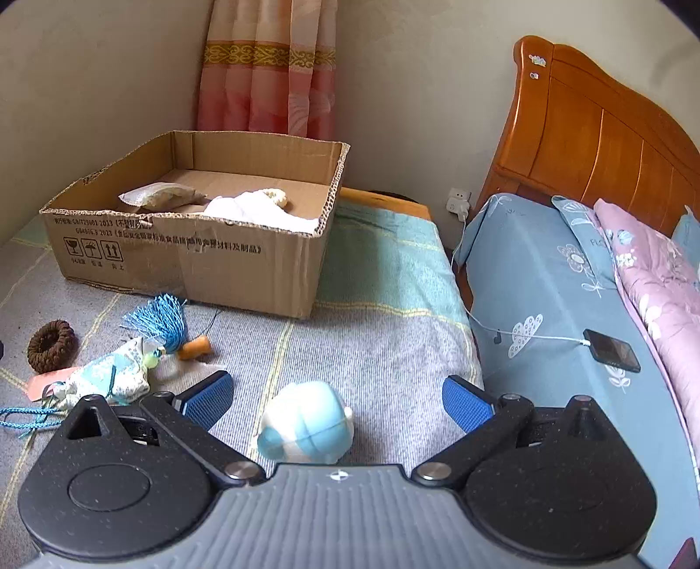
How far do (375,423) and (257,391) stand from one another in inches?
3.00

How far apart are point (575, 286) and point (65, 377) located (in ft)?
2.756

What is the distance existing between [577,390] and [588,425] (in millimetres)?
492

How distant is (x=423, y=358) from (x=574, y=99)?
3.748 ft

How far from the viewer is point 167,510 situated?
41 mm

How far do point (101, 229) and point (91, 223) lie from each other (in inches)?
0.41

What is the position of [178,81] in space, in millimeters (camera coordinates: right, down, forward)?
(-373, -507, 559)

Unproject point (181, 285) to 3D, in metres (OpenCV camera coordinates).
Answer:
(-0.118, -0.011, 0.223)

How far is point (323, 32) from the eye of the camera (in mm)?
643

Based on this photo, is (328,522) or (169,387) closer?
(328,522)

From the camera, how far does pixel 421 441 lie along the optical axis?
0.181 meters

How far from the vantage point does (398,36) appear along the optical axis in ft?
2.667

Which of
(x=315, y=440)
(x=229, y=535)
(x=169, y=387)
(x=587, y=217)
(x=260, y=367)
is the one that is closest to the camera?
(x=229, y=535)

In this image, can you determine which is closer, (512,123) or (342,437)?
(342,437)

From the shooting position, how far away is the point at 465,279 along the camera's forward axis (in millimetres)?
1038

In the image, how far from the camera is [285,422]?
0.144 meters

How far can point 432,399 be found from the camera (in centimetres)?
20.3

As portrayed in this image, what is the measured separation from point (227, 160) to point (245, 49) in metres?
0.460

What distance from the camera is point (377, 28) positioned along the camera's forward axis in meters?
0.802

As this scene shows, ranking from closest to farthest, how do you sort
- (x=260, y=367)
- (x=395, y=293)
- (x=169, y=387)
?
(x=169, y=387) < (x=260, y=367) < (x=395, y=293)

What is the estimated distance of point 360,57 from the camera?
87.7cm

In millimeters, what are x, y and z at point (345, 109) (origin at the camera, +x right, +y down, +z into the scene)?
(20, -670, 1005)

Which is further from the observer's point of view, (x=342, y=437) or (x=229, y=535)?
(x=342, y=437)
